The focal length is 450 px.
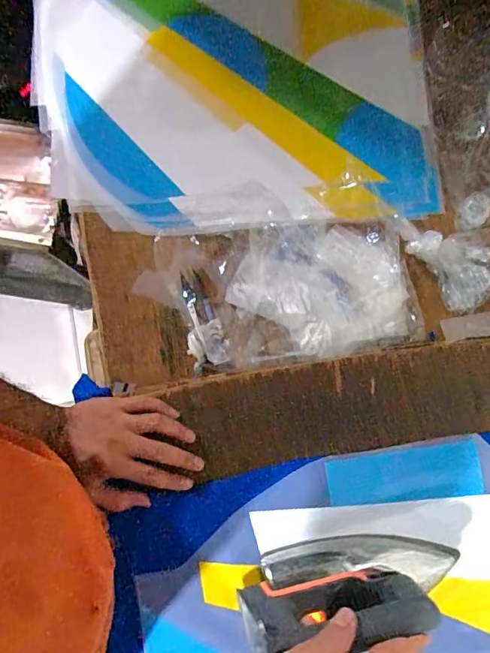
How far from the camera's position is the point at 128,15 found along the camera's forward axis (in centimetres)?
60.3

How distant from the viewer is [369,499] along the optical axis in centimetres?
49.1

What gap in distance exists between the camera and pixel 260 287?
1.830ft

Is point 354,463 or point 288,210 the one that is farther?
point 288,210

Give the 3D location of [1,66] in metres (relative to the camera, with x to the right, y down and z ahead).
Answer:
(-0.583, -0.624, 1.067)

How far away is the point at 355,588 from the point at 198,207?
45.6 centimetres

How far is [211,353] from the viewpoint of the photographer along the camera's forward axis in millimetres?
533

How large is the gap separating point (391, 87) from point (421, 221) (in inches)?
14.11

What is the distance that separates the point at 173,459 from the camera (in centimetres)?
47.6

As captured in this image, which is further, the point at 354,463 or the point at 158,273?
the point at 158,273

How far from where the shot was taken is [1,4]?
92.1cm

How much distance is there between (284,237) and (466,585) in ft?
1.450

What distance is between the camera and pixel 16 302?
1384 millimetres

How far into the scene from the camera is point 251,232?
0.564m

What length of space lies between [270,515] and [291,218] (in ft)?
1.169

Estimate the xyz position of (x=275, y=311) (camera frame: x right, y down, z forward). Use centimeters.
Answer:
(3.8, -1.9, 55.2)

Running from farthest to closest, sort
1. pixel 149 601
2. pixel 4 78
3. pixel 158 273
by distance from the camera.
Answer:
pixel 4 78 → pixel 158 273 → pixel 149 601

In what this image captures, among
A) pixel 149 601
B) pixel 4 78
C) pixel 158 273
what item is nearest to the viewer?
pixel 149 601

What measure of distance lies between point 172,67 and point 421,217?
37.5cm

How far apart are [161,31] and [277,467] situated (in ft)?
1.831

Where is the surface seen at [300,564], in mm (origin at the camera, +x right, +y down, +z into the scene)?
(58, 252, 472)

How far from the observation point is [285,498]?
1.597 ft

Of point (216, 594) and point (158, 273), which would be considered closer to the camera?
point (216, 594)
